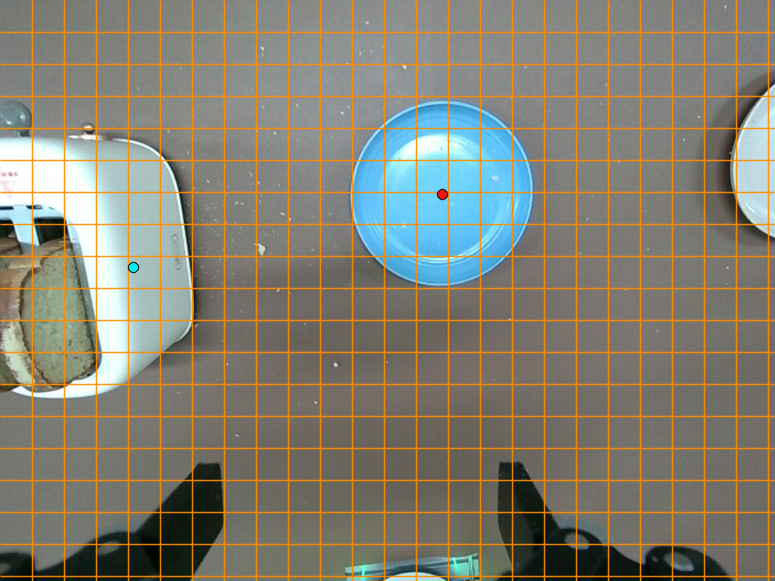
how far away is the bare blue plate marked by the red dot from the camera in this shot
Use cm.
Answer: 52.7 cm
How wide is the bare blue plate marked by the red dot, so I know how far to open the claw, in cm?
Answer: 20.0 cm
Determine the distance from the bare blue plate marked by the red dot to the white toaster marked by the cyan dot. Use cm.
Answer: 31.9 cm
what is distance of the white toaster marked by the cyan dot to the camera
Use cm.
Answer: 40.6 cm
